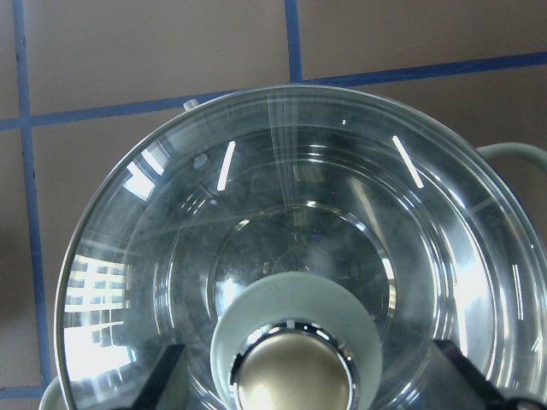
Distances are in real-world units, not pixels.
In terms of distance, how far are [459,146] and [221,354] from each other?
14.1 centimetres

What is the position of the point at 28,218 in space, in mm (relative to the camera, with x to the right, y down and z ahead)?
(-222, 14, 349)

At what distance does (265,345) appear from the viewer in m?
0.143

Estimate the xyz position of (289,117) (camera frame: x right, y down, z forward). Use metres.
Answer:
(0.006, -0.045, 0.207)

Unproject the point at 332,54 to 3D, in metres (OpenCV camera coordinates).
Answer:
(0.045, -0.123, 0.328)

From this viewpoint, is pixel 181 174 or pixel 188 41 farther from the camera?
pixel 188 41

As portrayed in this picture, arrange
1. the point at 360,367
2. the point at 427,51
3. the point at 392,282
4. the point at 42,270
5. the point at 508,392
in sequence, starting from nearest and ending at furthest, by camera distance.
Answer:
the point at 360,367
the point at 508,392
the point at 392,282
the point at 427,51
the point at 42,270

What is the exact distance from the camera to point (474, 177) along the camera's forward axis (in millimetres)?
186

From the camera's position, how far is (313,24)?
1.081 ft

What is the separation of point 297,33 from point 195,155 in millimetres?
172

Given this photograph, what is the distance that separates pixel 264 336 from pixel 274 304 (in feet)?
0.046

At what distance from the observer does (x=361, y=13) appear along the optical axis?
0.326 metres

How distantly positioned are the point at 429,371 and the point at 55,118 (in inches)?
13.95

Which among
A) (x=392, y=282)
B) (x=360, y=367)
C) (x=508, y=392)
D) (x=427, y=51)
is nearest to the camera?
(x=360, y=367)

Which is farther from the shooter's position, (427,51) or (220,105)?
(427,51)

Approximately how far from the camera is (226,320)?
0.547 ft

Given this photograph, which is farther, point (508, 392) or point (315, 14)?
point (315, 14)

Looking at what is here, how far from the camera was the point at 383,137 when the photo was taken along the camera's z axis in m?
0.203

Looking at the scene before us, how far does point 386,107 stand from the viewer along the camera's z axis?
18.8cm

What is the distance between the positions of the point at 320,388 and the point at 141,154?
0.140 metres

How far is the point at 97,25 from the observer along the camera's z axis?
1.139 ft

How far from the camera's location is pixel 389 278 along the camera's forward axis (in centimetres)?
26.3

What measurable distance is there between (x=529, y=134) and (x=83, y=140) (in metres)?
0.372
